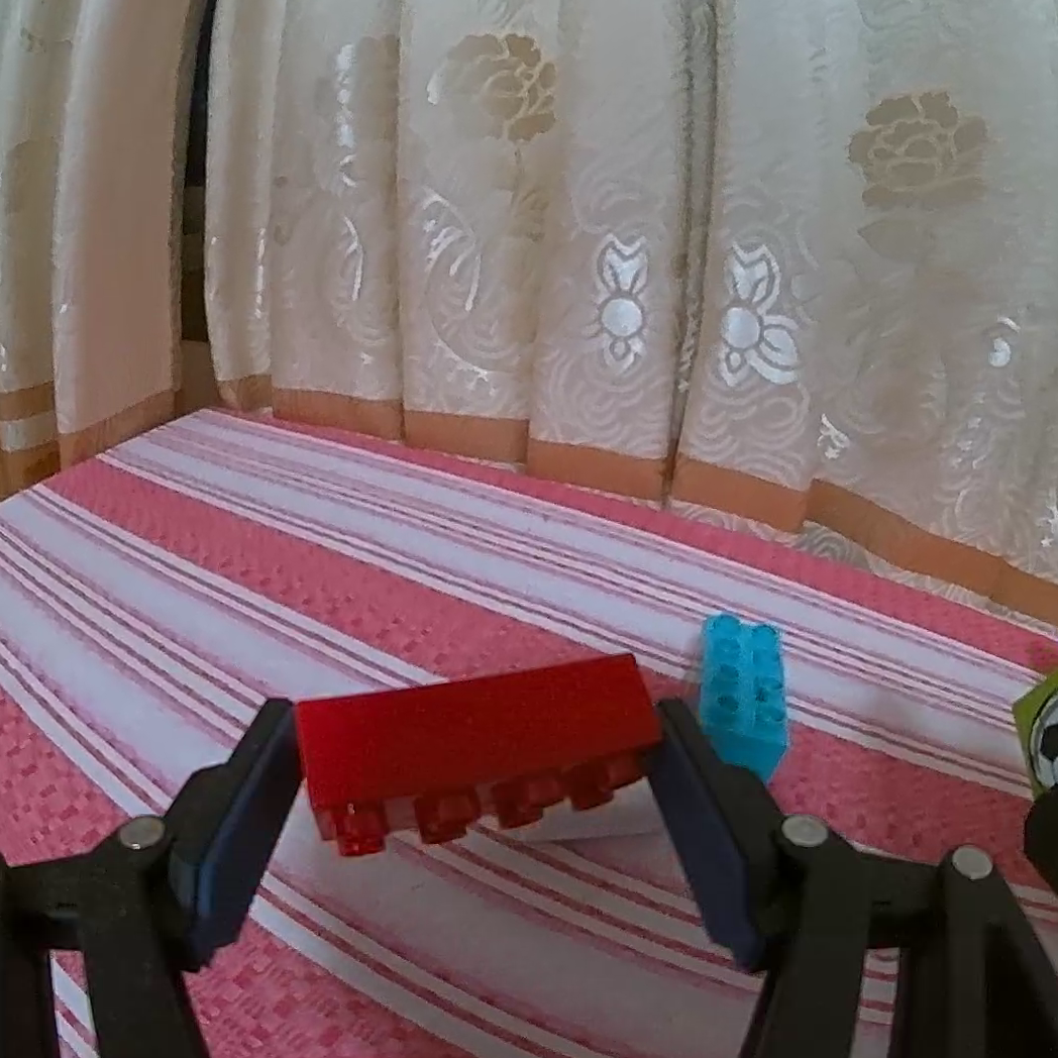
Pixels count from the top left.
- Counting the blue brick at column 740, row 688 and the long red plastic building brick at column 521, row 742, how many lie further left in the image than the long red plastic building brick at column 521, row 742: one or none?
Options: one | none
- none
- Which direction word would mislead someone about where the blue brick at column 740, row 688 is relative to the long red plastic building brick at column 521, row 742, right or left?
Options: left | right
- left
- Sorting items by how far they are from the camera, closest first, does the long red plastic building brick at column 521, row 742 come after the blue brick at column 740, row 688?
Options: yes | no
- no
